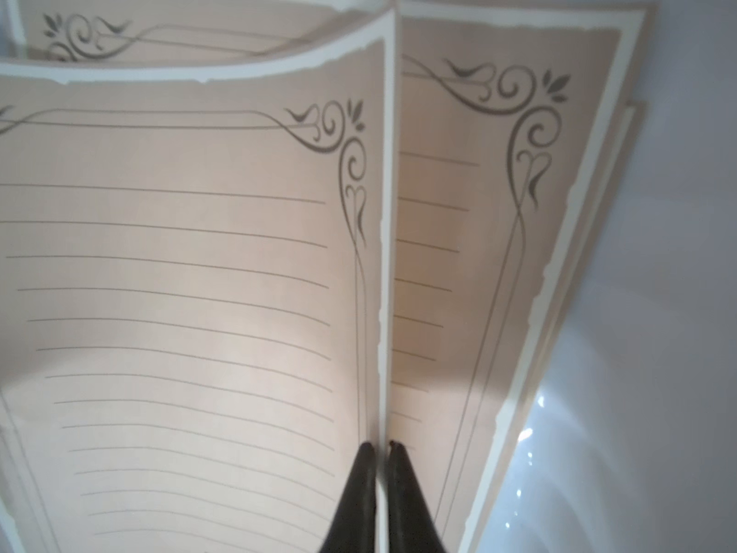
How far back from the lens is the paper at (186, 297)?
0.116 m
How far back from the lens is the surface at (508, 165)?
0.084 m
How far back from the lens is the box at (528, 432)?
0.103 m
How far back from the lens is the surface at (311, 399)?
0.120 m
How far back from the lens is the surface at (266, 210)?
0.101 m
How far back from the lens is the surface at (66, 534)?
0.154 m
